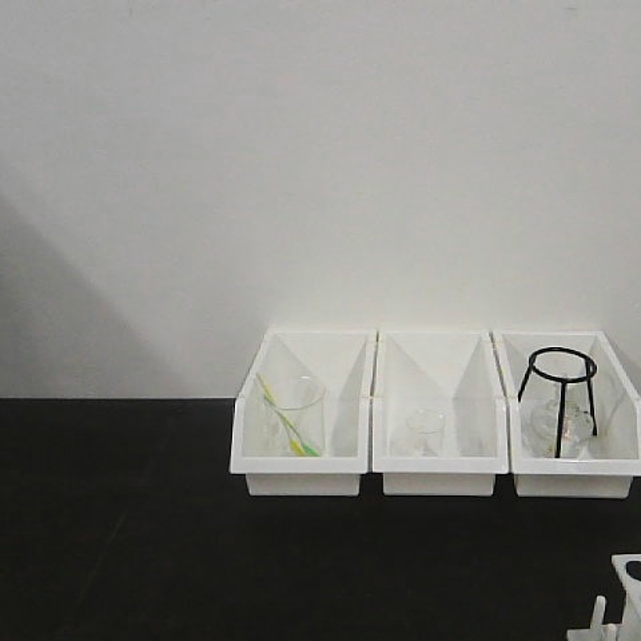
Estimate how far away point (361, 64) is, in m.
0.781
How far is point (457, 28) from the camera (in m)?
0.765
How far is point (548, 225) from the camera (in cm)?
85.6
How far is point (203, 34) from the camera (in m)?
0.771
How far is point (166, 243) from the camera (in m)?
0.875
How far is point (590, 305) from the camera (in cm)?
90.1
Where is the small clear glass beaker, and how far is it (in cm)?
(423, 426), 88.5 cm
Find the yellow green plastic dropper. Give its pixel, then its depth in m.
(298, 442), 0.840 m
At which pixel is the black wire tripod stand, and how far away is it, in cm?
(561, 365), 92.0 cm
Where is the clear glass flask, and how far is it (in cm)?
(542, 403), 94.7 cm
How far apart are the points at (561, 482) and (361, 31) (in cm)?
57.4
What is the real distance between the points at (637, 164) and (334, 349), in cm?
46.8
